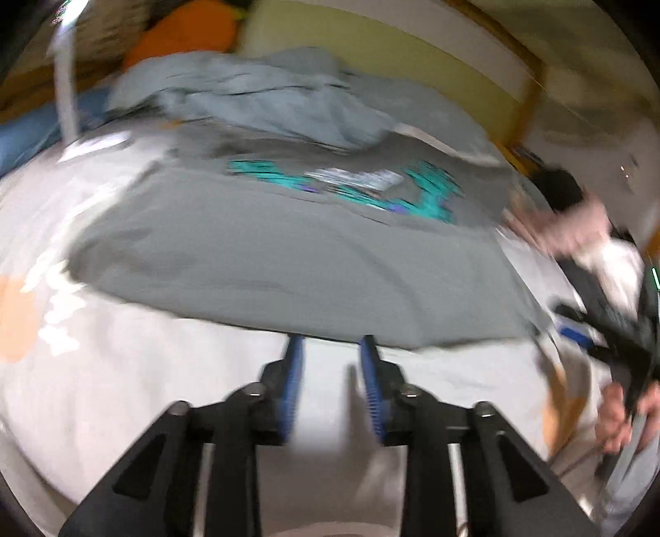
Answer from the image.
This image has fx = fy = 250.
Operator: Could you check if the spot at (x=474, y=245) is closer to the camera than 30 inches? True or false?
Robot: True.
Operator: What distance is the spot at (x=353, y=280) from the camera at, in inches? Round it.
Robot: Approximately 8 inches.
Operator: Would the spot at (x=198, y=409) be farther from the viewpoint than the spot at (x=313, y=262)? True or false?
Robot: False.
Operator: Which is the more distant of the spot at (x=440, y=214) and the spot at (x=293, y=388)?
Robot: The spot at (x=440, y=214).
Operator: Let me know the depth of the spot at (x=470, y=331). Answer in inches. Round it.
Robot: Approximately 8 inches.
